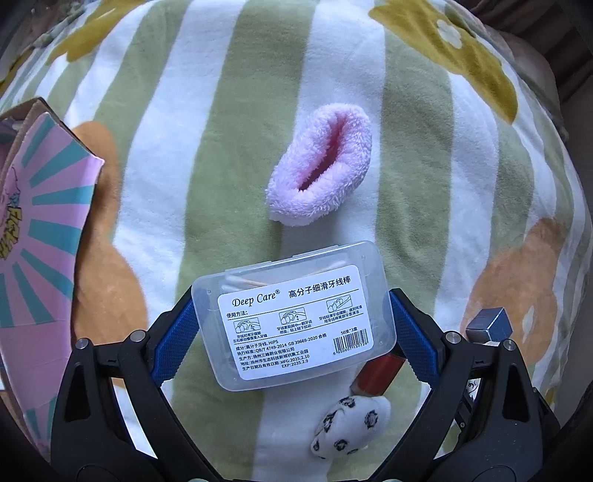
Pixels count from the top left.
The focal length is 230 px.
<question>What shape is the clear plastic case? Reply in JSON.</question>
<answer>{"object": "clear plastic case", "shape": "rectangular with rounded corners"}</answer>
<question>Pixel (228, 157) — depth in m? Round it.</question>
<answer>0.14</answer>
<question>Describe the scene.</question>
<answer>A black and blue gripper is at a clear plastic case with a white Deep Care label, above a striped, flowered fabric. A fluffy pink item lies further up, and a pink and teal box is at the left. Near the gripper are a white item with dark spots, a reddish-brown object and a small blue block-like object.</answer>
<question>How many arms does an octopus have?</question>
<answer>An octopus has eight arms.</answer>
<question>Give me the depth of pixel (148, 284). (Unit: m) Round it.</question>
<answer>0.13</answer>
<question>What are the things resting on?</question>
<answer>They are resting on a soft fabric cover with green and white stripes and a flower pattern.</answer>
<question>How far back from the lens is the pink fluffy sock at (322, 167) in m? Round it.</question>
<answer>0.12</answer>
